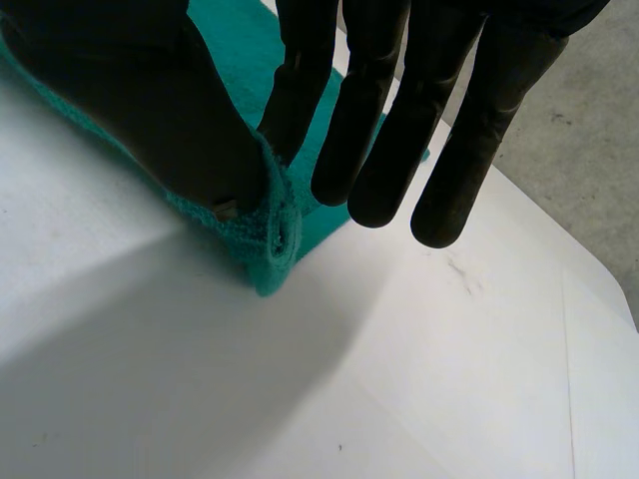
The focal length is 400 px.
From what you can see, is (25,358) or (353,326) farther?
(353,326)

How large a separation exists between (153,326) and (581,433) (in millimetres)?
265

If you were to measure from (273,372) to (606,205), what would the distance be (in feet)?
2.00

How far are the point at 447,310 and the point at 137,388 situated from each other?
7.53 inches

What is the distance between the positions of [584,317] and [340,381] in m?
0.34

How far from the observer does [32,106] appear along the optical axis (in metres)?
0.18

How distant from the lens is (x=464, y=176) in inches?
4.55

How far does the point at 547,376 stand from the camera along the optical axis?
269 mm

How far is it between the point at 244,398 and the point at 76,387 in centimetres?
5.4

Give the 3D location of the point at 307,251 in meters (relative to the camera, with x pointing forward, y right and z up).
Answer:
(0.216, -0.005, -0.009)

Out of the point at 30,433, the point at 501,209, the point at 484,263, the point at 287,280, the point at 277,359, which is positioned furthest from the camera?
the point at 501,209

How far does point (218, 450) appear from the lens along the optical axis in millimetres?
126

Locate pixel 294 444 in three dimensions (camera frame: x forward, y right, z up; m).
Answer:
(0.141, -0.008, -0.075)

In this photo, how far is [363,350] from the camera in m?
0.19

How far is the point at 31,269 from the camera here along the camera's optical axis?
5.13 inches

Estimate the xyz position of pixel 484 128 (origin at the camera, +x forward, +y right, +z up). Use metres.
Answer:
(0.114, 0.049, 0.032)

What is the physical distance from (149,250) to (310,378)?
0.09 m

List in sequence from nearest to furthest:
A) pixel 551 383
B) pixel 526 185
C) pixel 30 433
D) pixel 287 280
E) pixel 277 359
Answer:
pixel 30 433 < pixel 277 359 < pixel 287 280 < pixel 551 383 < pixel 526 185

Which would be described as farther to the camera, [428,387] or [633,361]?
[633,361]

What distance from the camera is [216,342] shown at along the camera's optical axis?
15.1 centimetres

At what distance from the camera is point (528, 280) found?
0.36 metres

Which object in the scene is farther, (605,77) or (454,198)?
(605,77)

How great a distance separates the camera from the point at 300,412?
15.0 cm
